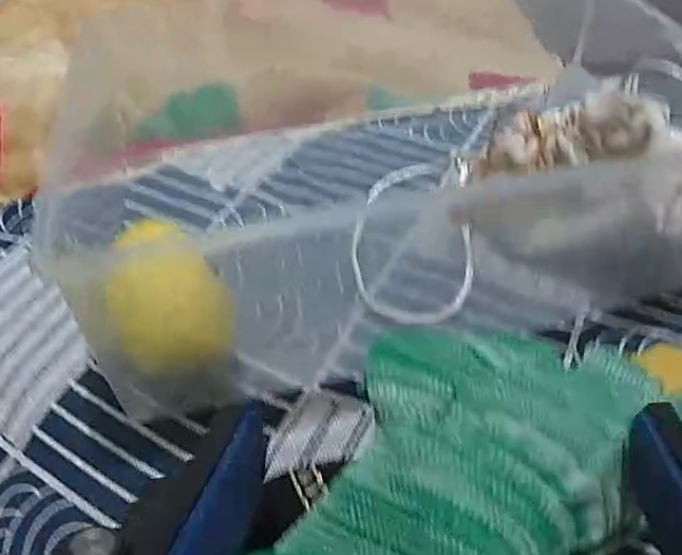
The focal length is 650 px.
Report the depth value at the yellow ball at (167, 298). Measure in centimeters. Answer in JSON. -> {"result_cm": 16.5}
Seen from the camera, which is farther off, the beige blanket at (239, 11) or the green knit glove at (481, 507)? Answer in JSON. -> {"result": "beige blanket"}
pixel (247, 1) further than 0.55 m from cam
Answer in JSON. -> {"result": false}
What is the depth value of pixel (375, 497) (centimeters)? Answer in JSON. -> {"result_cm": 11.1}
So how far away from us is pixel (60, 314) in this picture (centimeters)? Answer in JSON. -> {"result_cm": 23.4}
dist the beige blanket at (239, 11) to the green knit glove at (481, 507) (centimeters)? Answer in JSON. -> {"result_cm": 23.9}
